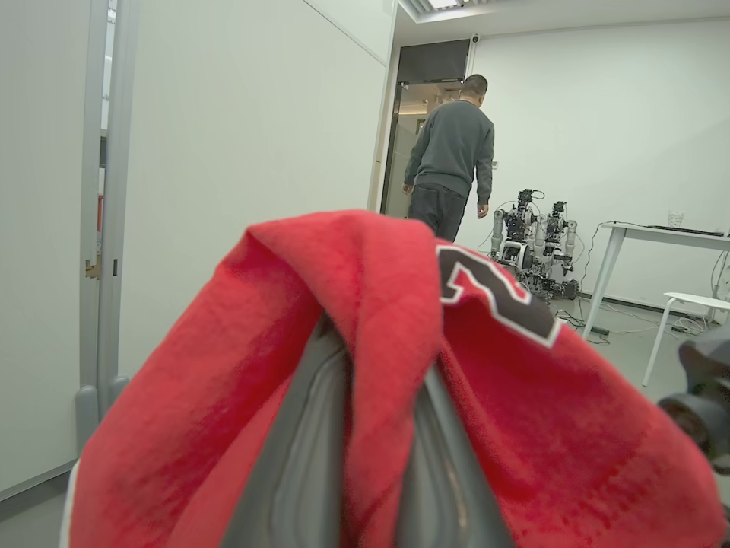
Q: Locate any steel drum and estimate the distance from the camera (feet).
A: This photo doesn't show any steel drum.
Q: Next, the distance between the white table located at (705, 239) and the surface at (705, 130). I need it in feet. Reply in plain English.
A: approx 5.7 feet
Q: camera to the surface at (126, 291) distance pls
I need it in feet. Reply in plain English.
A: About 2.5 feet.
